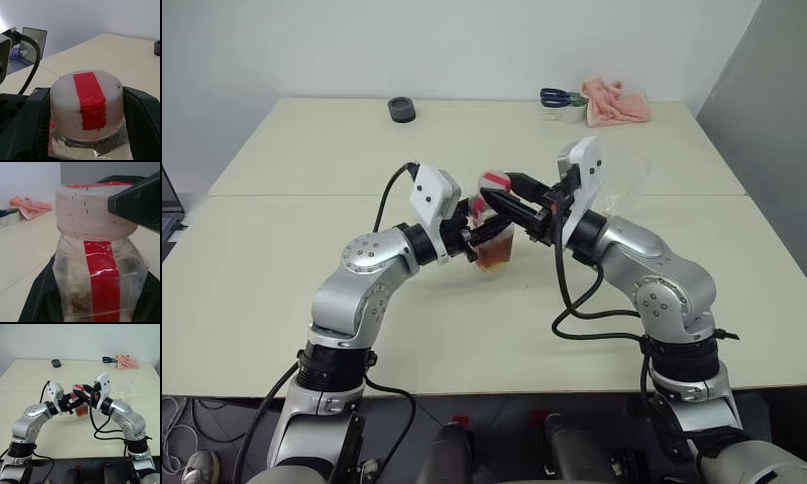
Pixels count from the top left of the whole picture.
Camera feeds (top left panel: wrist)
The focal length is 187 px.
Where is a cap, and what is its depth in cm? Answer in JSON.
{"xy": [86, 104], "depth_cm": 8.5}
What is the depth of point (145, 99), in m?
0.077
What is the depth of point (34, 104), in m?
0.081
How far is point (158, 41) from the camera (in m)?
0.541
